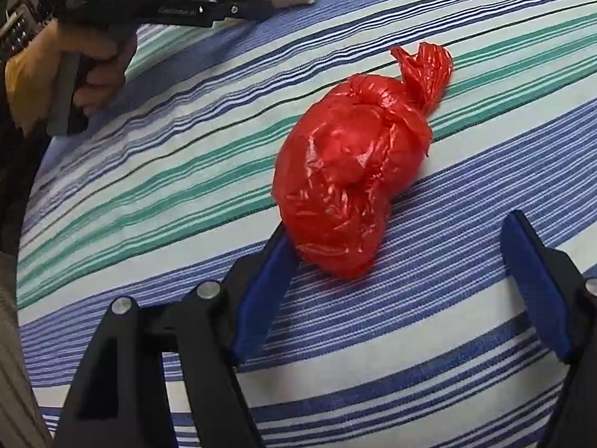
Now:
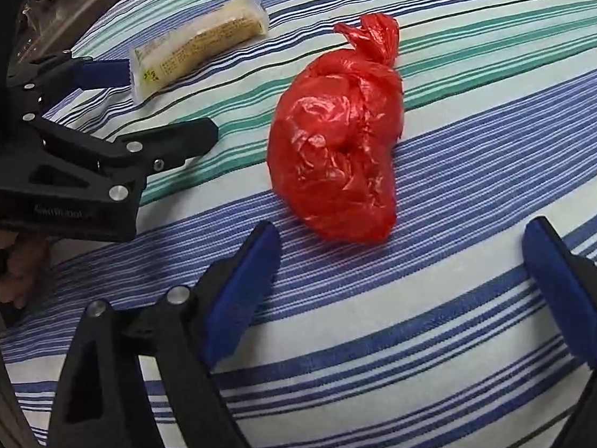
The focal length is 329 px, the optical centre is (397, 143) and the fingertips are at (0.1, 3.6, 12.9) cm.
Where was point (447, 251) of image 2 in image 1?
[468, 291]
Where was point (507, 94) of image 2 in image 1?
[529, 120]
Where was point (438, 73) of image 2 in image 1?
[457, 103]
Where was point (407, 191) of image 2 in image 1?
[427, 231]
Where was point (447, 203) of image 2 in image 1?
[468, 242]
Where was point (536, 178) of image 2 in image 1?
[560, 210]
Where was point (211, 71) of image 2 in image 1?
[227, 107]
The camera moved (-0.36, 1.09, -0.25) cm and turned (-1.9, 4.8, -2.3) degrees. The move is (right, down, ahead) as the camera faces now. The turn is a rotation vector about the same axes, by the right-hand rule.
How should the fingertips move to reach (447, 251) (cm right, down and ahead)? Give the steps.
In image 1: (468, 291)
Lens distortion: too large to triangulate
Depth by eye ≈ 10.9 cm
Right of the camera ≈ 1.7 cm
Down from the camera ≈ 3.8 cm
From the fingertips = (right, down, depth) - fingertips = (1.7, 3.8, 10.9) - (0.1, 3.6, 12.9) = (1.6, 0.2, -2.0) cm
Would closing now pinch that exact spot? yes
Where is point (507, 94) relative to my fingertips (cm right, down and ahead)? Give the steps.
In image 1: (529, 120)
Lens distortion: too large to triangulate
Depth by eye ≈ 15.2 cm
Right of the camera ≈ 5.3 cm
Down from the camera ≈ -2.4 cm
From the fingertips = (right, down, depth) - fingertips = (5.3, -2.4, 15.2) - (0.1, 3.6, 12.9) = (5.2, -6.0, 2.3) cm
Would closing now pinch that exact spot? no
